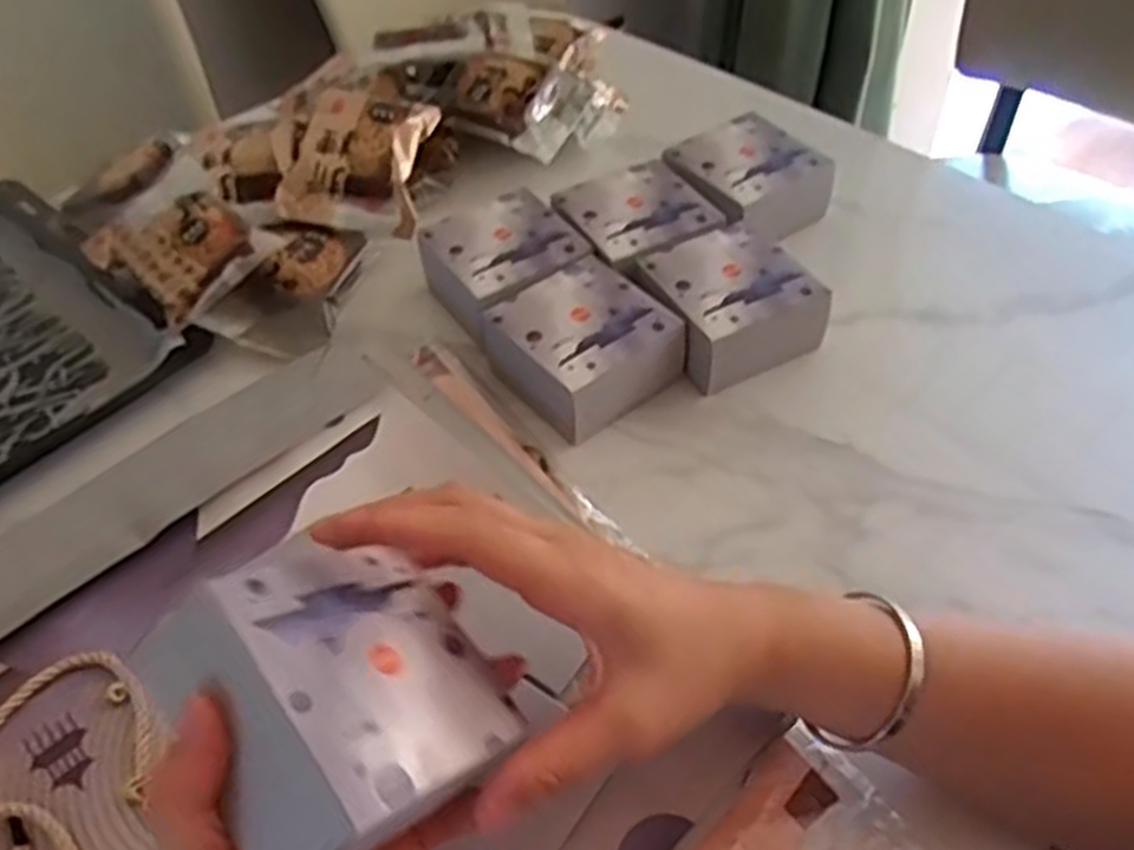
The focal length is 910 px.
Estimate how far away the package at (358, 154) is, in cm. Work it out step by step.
Opposite edges: (276, 188), (417, 217)
Real size ≈ 10.5 cm
Size in pixels = √((417 - 276)² + (217 - 188)²) = 144 px
Distance from the camera = focal length · real size / size in pixels = 910 · 10.5 / 144 = 66.4 cm
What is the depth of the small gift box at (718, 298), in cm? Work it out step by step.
Opposite edges: (686, 356), (831, 291)
Real size ≈ 10.0 cm
Size in pixels = √((831 - 686)² + (356 - 291)²) = 159 px
Distance from the camera = focal length · real size / size in pixels = 910 · 10.0 / 159 = 57.2 cm
